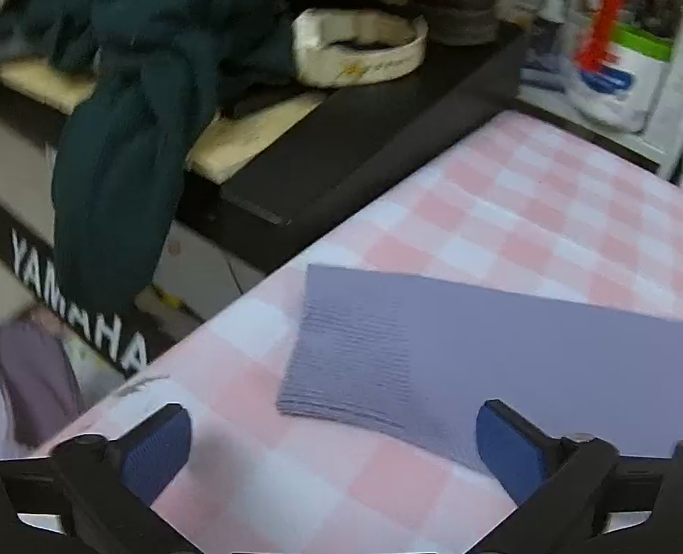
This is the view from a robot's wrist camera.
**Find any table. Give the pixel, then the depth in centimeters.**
(514,211), 30.1 cm

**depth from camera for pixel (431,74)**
33.7 cm

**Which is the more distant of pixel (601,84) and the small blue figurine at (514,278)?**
small blue figurine not visible

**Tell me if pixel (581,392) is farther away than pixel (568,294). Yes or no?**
no

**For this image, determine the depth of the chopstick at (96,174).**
can't see any chopstick

